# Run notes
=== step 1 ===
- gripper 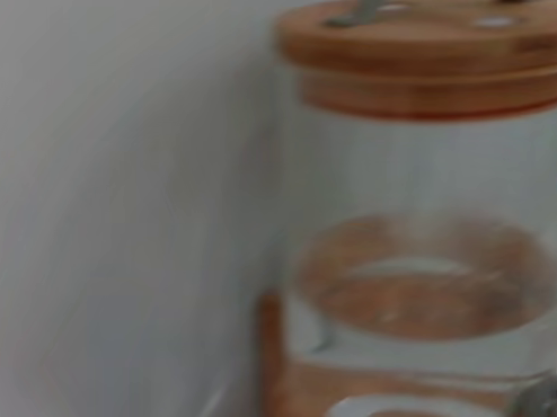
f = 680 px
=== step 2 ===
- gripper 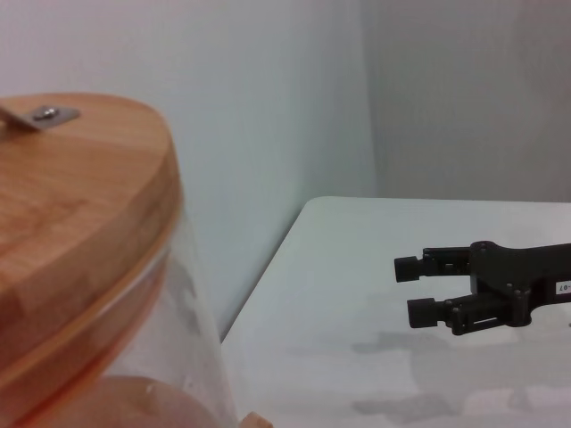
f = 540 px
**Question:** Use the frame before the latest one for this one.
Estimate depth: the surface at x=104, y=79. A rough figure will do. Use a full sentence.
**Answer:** Looking through the camera, the surface at x=104, y=79 is about 331 millimetres away.

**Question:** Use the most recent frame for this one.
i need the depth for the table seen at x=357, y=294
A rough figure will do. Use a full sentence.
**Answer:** The range from the camera to the table seen at x=357, y=294 is 563 millimetres.

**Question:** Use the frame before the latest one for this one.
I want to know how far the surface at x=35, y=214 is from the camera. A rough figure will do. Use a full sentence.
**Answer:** Judging by eye, the surface at x=35, y=214 is 337 millimetres from the camera.

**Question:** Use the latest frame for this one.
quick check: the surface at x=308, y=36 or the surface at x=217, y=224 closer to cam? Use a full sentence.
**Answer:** The surface at x=308, y=36 and the surface at x=217, y=224 differ in depth, and the closer of them is the surface at x=217, y=224.

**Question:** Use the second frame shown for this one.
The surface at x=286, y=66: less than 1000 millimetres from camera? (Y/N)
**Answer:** Y.

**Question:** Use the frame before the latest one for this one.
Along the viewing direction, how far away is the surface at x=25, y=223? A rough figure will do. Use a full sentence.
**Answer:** From where the picture was taken, the surface at x=25, y=223 is about 335 millimetres away.

